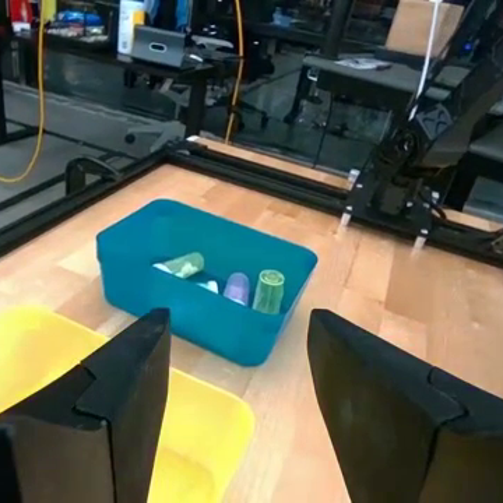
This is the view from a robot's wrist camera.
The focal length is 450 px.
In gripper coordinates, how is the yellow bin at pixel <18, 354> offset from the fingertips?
5.5 in to the left, 4.8 in down, 7.3 in forward
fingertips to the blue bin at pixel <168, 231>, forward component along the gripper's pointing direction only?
15.6 in
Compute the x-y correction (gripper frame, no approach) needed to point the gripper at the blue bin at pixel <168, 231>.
1.8 in to the left, 3.7 in down
